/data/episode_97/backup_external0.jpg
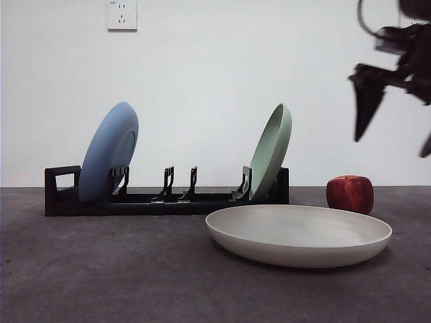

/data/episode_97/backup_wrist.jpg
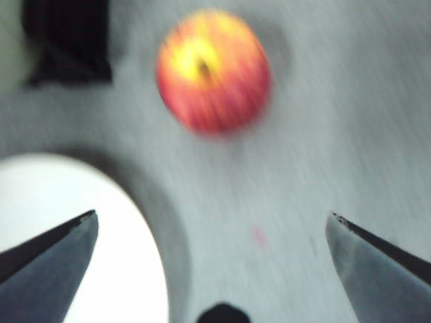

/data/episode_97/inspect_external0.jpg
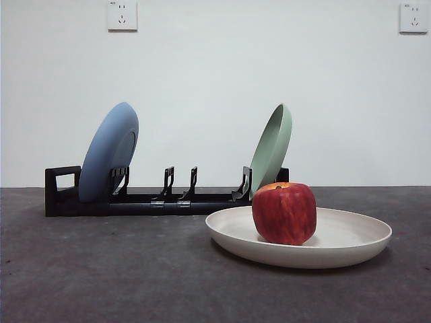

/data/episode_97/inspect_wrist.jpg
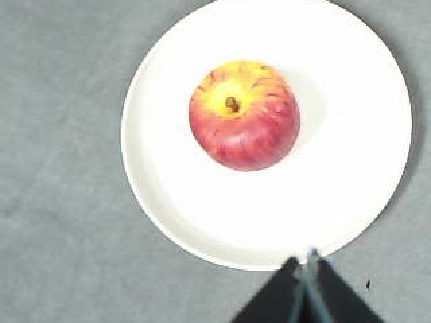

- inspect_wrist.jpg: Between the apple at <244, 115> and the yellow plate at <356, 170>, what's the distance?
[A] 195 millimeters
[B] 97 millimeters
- B
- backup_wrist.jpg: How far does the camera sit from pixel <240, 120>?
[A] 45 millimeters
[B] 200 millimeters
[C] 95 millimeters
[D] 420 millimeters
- B
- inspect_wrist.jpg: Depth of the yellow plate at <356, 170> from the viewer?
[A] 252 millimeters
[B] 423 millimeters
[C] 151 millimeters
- B
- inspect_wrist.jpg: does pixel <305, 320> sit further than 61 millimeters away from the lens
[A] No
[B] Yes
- B
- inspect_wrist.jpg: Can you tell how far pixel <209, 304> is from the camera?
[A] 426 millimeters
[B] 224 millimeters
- A
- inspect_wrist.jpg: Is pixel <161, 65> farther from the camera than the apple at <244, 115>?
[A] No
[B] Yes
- B
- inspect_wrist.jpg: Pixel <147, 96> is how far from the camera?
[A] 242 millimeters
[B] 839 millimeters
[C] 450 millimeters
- C
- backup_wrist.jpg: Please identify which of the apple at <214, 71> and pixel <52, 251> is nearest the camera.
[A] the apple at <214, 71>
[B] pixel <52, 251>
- B
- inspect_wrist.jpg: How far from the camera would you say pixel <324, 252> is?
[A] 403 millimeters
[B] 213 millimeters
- A
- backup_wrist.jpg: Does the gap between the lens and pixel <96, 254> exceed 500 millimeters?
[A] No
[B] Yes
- A
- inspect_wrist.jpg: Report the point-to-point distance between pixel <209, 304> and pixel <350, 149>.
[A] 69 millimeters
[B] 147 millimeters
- B
